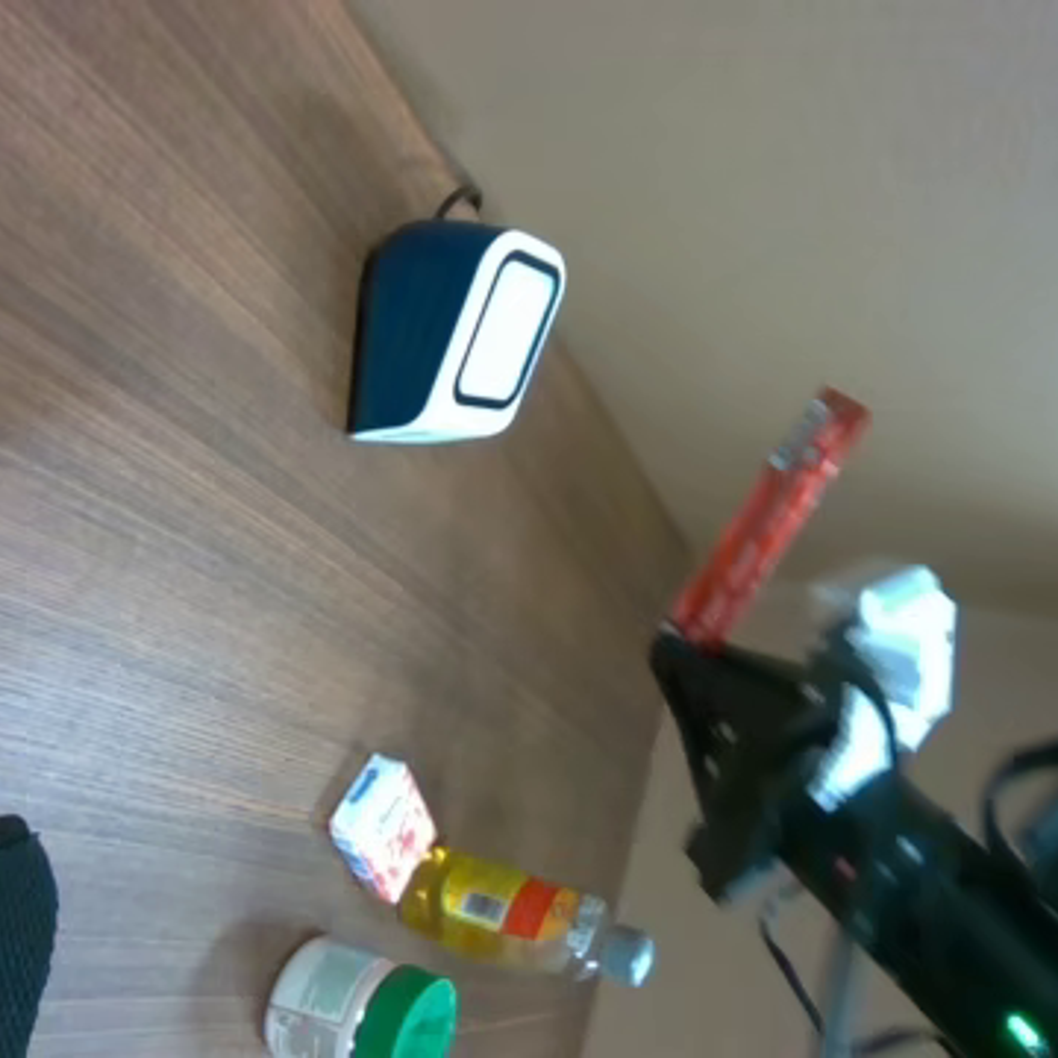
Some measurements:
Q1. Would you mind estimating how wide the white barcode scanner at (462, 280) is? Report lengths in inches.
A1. 4.0

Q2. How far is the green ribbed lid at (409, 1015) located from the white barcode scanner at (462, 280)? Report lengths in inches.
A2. 14.7

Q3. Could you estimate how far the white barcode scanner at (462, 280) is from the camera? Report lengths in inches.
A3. 18.2

